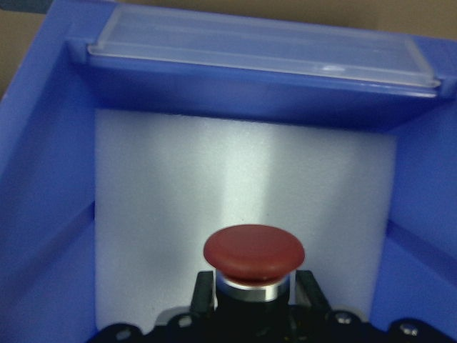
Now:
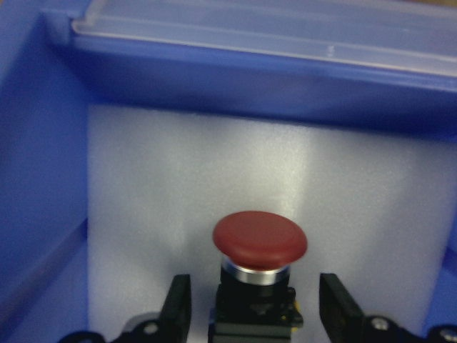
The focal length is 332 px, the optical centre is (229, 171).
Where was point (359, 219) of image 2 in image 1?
[315, 197]
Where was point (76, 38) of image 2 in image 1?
[90, 58]
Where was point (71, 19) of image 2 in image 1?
[87, 44]
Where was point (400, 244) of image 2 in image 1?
[350, 217]
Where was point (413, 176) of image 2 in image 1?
[356, 161]
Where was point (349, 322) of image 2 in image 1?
on the gripper
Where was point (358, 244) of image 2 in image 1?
[315, 218]
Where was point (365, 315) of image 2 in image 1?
on the gripper
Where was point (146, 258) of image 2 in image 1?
[143, 234]
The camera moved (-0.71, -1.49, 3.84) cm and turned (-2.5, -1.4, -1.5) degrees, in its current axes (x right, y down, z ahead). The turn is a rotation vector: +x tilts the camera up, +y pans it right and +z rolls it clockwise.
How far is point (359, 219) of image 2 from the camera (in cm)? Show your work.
Match in image 1: (315, 197)
Lens distortion: small
Without the rotation = (315, 197) rotated by (2.5, 1.4, 1.5) degrees = (323, 185)
Disparity in x = 323 - 359 = -36 px
Pixels from centre = 323 - 229 = 94 px
Depth = (focal length * move right - pixels from centre * move ahead) / disparity = (332 * (-0.71) - 94 * 3.84) / (-36) = (-235.72 - 360.96) / (-36) = -596.68 / (-36) = 16.6 cm
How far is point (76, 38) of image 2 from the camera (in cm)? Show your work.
Match in image 1: (90, 58)
Lens distortion: small
Without the rotation = (90, 58) rotated by (2.5, 1.4, 1.5) degrees = (100, 39)
Disparity in x = 100 - 76 = 24 px
Pixels from centre = 100 - 229 = -129 px
Depth = (focal length * move right - pixels from centre * move ahead) / disparity = (332 * (-0.71) - (-129) * 3.84) / 24 = (-235.72 - (-495.36)) / 24 = 259.64 / 24 = 10.8 cm
